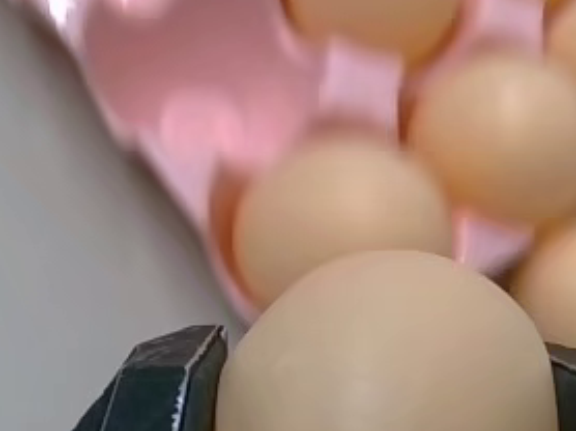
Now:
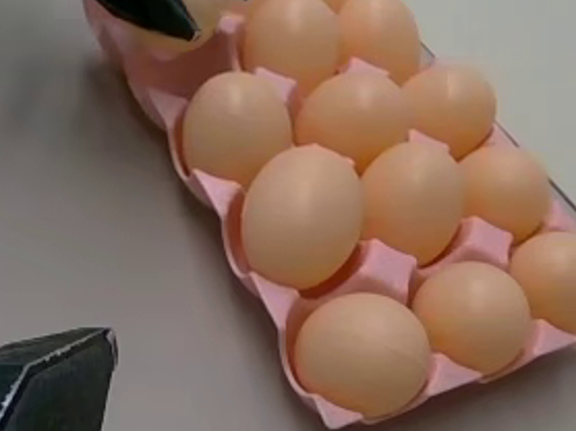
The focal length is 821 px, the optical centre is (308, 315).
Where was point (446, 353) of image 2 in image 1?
[474, 207]
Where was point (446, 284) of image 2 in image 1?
[460, 100]
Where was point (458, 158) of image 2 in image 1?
out of view
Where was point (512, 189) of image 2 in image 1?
out of view
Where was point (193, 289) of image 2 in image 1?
[74, 158]
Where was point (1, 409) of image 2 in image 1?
on the gripper
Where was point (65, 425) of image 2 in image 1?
on the gripper
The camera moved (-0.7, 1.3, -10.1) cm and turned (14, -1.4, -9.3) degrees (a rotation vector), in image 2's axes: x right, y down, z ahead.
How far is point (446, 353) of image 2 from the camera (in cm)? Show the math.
Same point in image 1: (474, 207)
Lens distortion: small
Corrected for the turn = (474, 207) rotated by (-14, 1.4, 9.3) degrees = (494, 438)
Shift in y = 438 - 353 = 85 px
Pixels from centre = 438 - 315 = 123 px
Depth = (focal length * move down - pixels from centre * move ahead) / shift = (821 * 1.3 - 123 * (-10.1)) / 85 = (1067.3 - (-1242.3)) / 85 = 2309.6 / 85 = 27.2 cm
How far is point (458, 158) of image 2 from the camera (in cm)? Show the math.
Same point in image 1: out of view, so can't triangulate
Estimated depth: about 33.6 cm
